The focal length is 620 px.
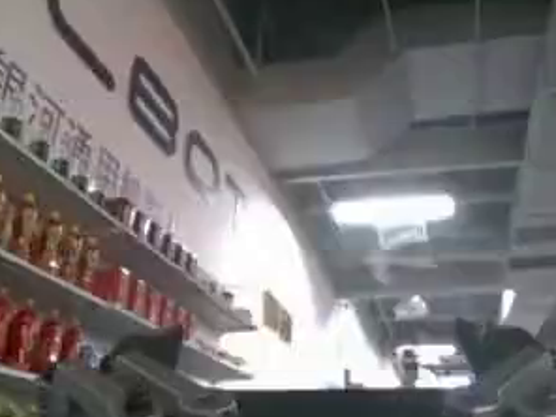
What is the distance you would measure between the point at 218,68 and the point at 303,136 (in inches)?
37.64

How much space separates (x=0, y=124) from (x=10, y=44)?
2.587ft

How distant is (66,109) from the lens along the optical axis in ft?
9.303

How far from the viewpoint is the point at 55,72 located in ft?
9.160

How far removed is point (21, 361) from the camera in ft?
6.482

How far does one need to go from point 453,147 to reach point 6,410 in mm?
4680

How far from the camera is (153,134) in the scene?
3689mm

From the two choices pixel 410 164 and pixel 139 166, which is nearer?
pixel 139 166

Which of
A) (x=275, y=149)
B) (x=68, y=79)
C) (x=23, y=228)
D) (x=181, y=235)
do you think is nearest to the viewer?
(x=23, y=228)

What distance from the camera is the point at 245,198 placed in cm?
527.7

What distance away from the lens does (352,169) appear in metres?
6.050

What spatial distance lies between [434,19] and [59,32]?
2801 millimetres

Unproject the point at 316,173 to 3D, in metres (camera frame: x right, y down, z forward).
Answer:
(0.378, -0.342, 6.081)

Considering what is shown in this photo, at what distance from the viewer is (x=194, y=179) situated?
4.254 m

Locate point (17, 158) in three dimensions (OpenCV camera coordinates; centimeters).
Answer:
(-82.0, -15.8, 197.6)

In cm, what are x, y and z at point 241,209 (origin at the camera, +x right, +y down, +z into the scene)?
(-29.9, 0.4, 514.0)

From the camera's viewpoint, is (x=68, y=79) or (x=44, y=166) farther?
(x=68, y=79)

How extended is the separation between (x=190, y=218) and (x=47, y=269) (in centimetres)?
200.7

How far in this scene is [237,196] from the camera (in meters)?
5.063

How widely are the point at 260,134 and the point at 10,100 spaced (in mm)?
3132

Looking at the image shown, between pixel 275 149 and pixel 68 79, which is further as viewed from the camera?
pixel 275 149

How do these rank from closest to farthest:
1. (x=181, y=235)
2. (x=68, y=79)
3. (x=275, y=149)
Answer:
(x=68, y=79)
(x=181, y=235)
(x=275, y=149)

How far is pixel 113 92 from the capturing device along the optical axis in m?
3.278
